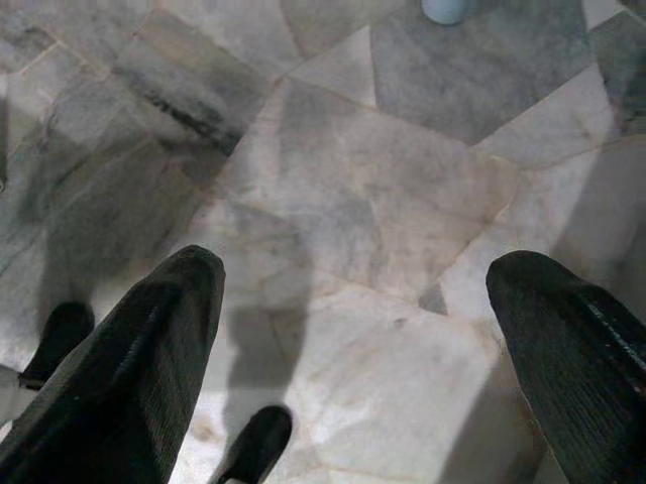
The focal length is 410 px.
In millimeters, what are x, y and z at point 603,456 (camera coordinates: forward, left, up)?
(65, -44, -34)

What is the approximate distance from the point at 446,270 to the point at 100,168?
613 millimetres

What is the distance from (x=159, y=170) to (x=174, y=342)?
69.1 cm

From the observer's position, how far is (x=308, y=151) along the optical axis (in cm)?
73.4

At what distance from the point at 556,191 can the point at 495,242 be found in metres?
0.17

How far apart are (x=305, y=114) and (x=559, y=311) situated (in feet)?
2.36

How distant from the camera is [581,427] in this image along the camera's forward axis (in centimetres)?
6.9

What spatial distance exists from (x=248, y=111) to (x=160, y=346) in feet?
2.38

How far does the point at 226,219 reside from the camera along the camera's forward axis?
0.69 m

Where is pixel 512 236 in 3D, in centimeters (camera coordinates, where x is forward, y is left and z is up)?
(74.4, -33.9, 0.8)

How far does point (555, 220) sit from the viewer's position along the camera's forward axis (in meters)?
0.76

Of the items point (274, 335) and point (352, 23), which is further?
point (352, 23)

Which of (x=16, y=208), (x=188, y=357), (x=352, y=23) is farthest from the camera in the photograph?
(x=352, y=23)

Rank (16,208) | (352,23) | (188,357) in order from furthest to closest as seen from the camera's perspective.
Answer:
1. (352,23)
2. (16,208)
3. (188,357)

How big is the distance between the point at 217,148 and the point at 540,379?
70.1 centimetres

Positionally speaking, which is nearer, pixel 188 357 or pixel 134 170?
pixel 188 357

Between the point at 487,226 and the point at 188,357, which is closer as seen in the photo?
the point at 188,357

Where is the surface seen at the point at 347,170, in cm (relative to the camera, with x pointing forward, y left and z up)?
(73.4, -4.2, 12.4)

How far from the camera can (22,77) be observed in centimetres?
71.4

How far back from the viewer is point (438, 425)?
66.8 centimetres

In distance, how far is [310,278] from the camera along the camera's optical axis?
69.1cm

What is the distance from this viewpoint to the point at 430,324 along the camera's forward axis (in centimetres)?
69.6

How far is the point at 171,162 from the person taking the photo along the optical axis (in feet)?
2.31
